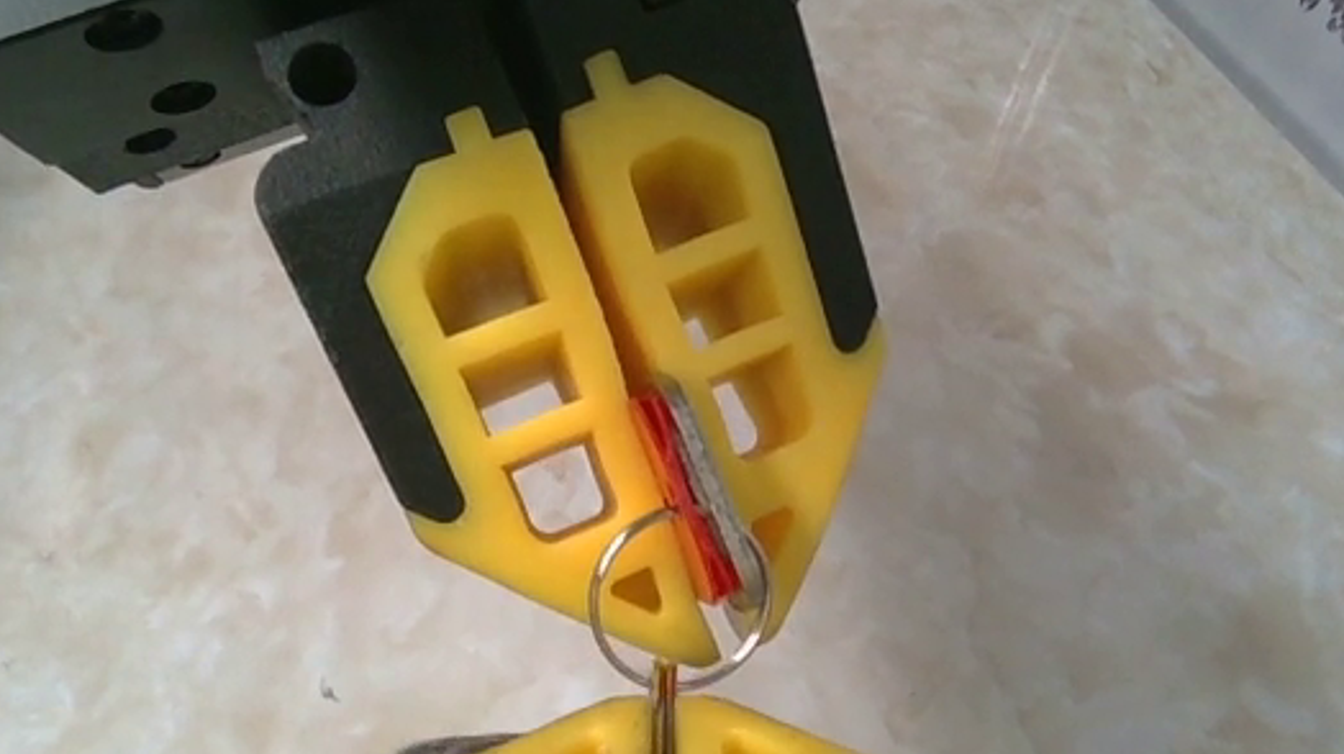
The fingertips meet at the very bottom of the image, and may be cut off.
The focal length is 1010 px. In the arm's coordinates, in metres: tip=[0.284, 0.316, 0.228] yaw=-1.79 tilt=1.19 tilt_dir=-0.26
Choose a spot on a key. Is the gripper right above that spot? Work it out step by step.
Key: at (668, 450)
Going straight down, the gripper lands: below the image
Gap right in the image ≈ -0.002 m
Gap up in the image ≈ 0.025 m
Image right, in the arm's axes = (cos(yaw), sin(yaw)) = (cos(-1.79), sin(-1.79)) = (-0.217, -0.976)
Image up, in the arm's axes = (-sin(yaw), cos(yaw)) = (0.976, -0.217)
Move = gap right × image right + gap up × image up = -0.002 × (-0.217, -0.976) + 0.025 × (0.976, -0.217) = (0.025, -0.003) m
New position = tip + move = (0.284, 0.316) + (0.025, -0.003) = (0.309, 0.313) m
Length of the move = √(0.025² + (-0.003)²) = 0.025 m
Lined up (within 0.02 m)? 0.025 ≥ 0.02, so no
